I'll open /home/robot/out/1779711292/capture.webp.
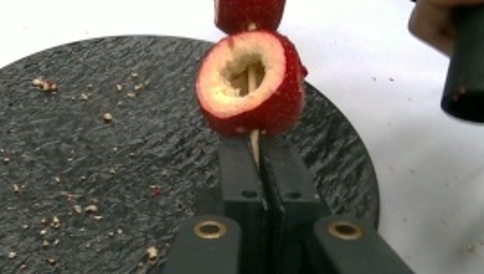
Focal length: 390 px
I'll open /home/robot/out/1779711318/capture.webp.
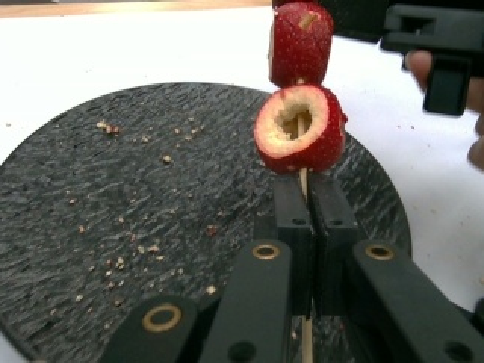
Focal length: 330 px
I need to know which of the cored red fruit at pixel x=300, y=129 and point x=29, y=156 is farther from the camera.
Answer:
point x=29, y=156
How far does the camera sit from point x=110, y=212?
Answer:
16.8 cm
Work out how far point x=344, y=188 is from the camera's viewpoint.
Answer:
19.8 cm
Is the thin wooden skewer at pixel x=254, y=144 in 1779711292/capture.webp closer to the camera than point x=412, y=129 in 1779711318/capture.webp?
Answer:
yep
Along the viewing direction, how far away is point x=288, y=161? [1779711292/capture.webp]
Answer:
9.1 cm
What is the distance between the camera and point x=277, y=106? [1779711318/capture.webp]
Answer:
10.1 cm
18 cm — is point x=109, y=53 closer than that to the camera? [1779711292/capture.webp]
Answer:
nope
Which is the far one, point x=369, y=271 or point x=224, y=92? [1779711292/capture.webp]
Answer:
point x=224, y=92
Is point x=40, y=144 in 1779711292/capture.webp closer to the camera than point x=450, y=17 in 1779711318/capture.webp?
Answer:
nope
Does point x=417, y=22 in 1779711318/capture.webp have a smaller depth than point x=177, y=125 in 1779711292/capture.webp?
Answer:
yep
